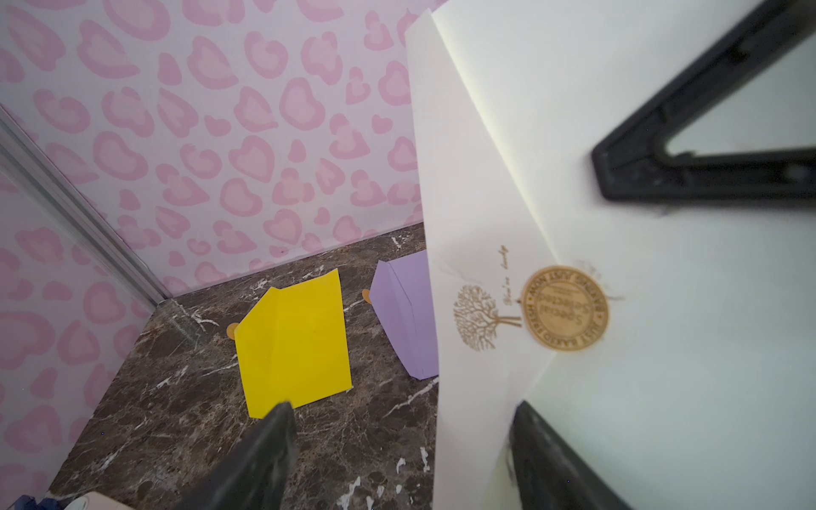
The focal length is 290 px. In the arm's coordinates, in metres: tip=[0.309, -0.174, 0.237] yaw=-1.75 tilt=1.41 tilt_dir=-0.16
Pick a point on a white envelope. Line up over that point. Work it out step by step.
White envelope: at (681, 406)
Where the gripper would land: below the image
Offset right in the image ≈ 0.070 m
Offset up in the image ≈ -0.014 m, after correcting for the viewing angle (in raw pixels, the point is above the landing spot)
Image right, in the arm's axes = (cos(yaw), sin(yaw)) = (cos(-1.75), sin(-1.75)) = (-0.178, -0.984)
Image up, in the arm's axes = (-sin(yaw), cos(yaw)) = (0.984, -0.178)
Move = offset right × image right + offset up × image up = 0.070 × (-0.178, -0.984) + (-0.014) × (0.984, -0.178) = (-0.026, -0.066) m
Target = tip + move = (0.309, -0.174) + (-0.026, -0.066) = (0.283, -0.240) m
Distance to move = √((-0.026)² + (-0.066)²) = 0.071 m
Already lined up (within 0.02 m)? 0.071 ≥ 0.02, so no
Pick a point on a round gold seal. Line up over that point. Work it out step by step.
Round gold seal: at (565, 307)
Where the gripper would land: below the image
Offset right in the image ≈ 0.053 m
Offset up in the image ≈ 0.011 m
Image right, in the arm's axes = (cos(yaw), sin(yaw)) = (cos(-1.75), sin(-1.75)) = (-0.178, -0.984)
Image up, in the arm's axes = (-sin(yaw), cos(yaw)) = (0.984, -0.178)
Move = offset right × image right + offset up × image up = 0.053 × (-0.178, -0.984) + 0.011 × (0.984, -0.178) = (0.001, -0.054) m
Target = tip + move = (0.309, -0.174) + (0.001, -0.054) = (0.310, -0.228) m
Distance to move = √(0.001² + (-0.054)²) = 0.054 m
Already lined up (within 0.02 m)? 0.054 ≥ 0.02, so no
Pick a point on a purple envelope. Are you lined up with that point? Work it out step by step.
Purple envelope: at (400, 285)
Where the gripper would land: below the image
Offset right in the image ≈ -0.026 m
Offset up in the image ≈ 0.300 m
Image right, in the arm's axes = (cos(yaw), sin(yaw)) = (cos(-1.75), sin(-1.75)) = (-0.178, -0.984)
Image up, in the arm's axes = (-sin(yaw), cos(yaw)) = (0.984, -0.178)
Move = offset right × image right + offset up × image up = -0.026 × (-0.178, -0.984) + 0.300 × (0.984, -0.178) = (0.300, -0.028) m
Target = tip + move = (0.309, -0.174) + (0.300, -0.028) = (0.609, -0.202) m
Distance to move = √(0.300² + (-0.028)²) = 0.301 m
Lined up (within 0.02 m)? 0.301 ≥ 0.02, so no
